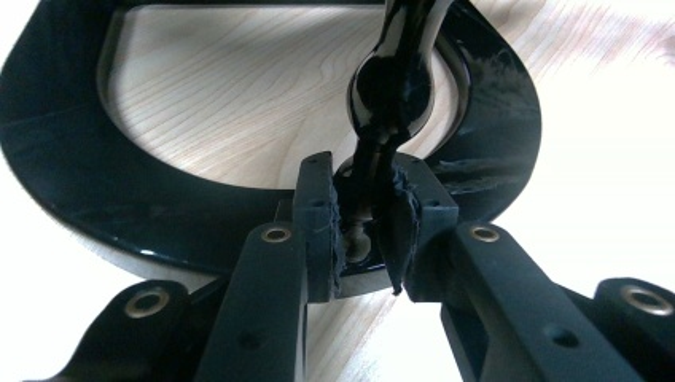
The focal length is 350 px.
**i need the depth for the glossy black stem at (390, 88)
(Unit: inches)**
3

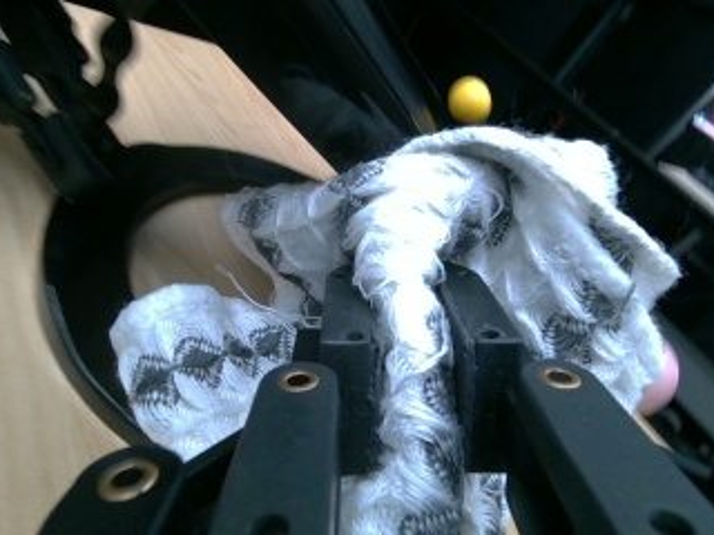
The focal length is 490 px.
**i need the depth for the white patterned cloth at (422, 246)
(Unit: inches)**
4

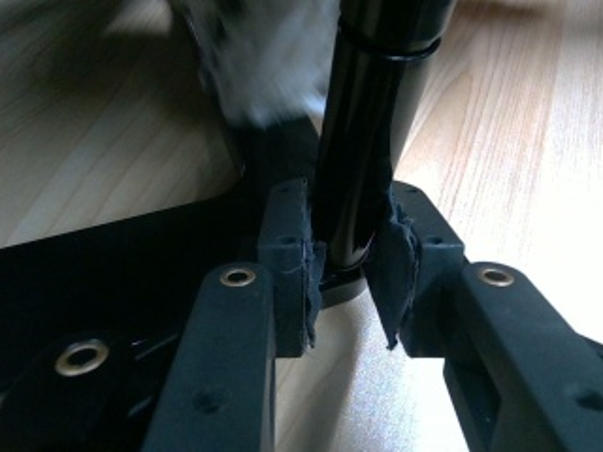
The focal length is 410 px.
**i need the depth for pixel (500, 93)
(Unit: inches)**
7

